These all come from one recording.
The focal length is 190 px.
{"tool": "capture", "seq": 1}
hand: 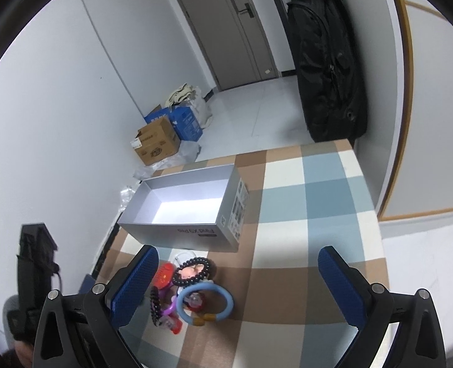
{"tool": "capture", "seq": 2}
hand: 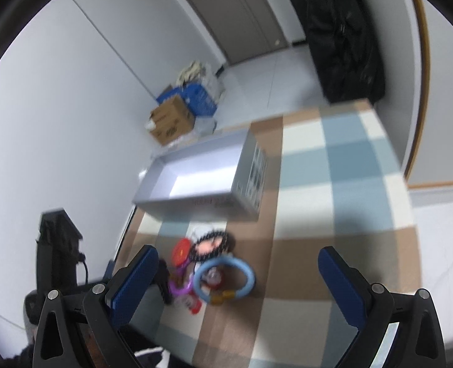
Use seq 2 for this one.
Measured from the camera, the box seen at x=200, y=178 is 0.316 meters away.
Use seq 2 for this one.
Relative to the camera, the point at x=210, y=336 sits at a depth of 0.151 meters.
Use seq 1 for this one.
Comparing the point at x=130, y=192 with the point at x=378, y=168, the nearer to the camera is the point at x=378, y=168.
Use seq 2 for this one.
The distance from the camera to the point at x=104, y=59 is 0.888 meters.
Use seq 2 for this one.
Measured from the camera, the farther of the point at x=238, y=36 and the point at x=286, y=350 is the point at x=238, y=36.
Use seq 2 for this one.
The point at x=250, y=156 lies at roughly 0.216 meters from the camera.
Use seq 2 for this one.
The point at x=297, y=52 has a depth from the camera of 1.602 meters.
